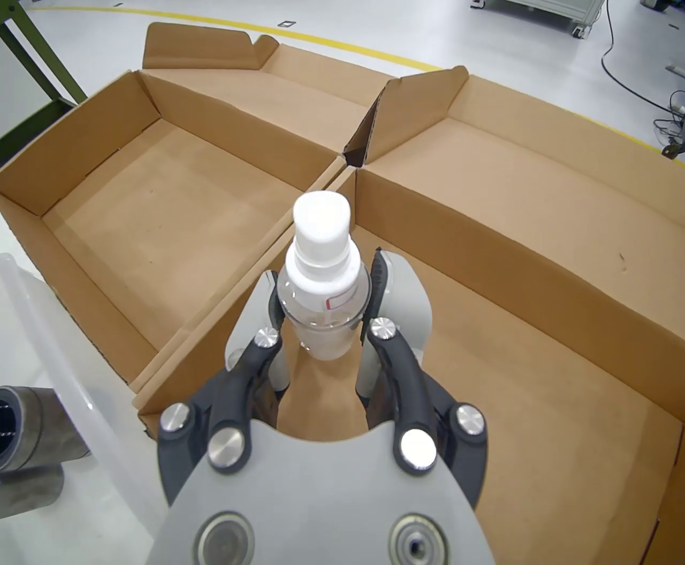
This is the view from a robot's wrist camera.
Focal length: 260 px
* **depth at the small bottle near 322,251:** 8 centimeters
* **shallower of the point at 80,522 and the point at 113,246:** the point at 80,522
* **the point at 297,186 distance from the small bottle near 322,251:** 21 centimeters
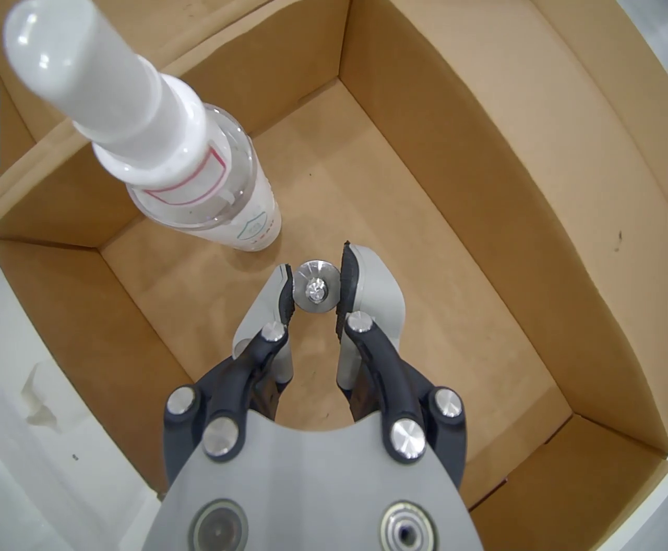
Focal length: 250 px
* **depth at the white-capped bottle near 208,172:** 6 centimeters
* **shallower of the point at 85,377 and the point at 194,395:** the point at 194,395
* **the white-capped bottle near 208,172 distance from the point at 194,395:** 6 centimeters
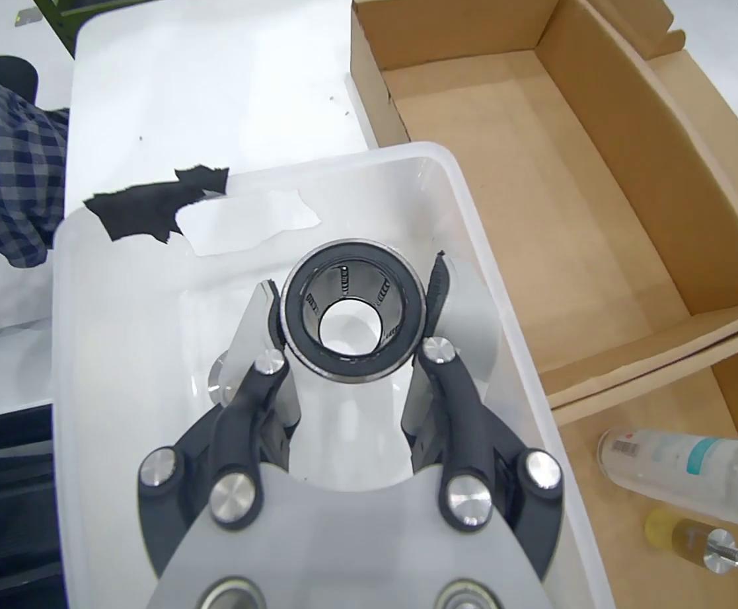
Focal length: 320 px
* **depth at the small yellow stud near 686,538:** 18 centimeters
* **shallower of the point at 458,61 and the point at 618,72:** the point at 618,72
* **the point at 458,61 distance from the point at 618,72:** 15 centimeters
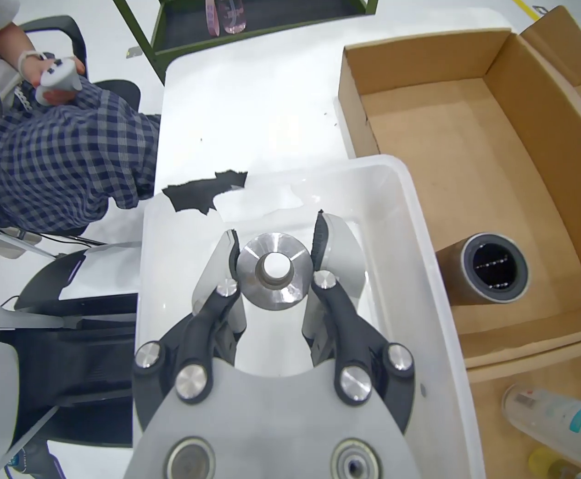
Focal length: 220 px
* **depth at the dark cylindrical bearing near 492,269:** 17 centimeters
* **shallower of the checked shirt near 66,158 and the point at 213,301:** the point at 213,301
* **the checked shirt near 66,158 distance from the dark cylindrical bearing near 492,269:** 52 centimeters
